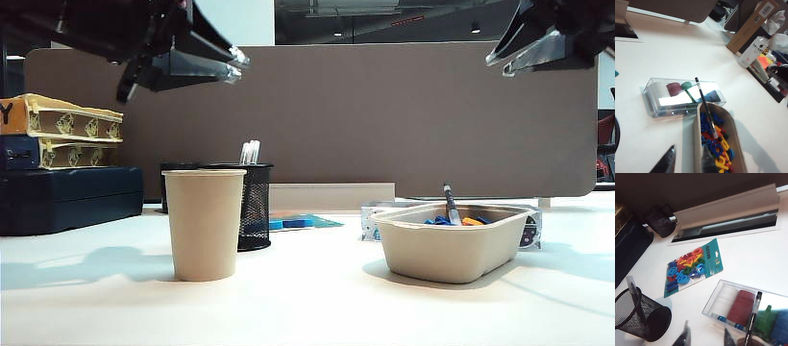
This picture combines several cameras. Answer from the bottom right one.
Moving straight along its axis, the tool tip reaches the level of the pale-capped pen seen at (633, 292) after 20 cm.
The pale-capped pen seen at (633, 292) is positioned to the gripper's left.
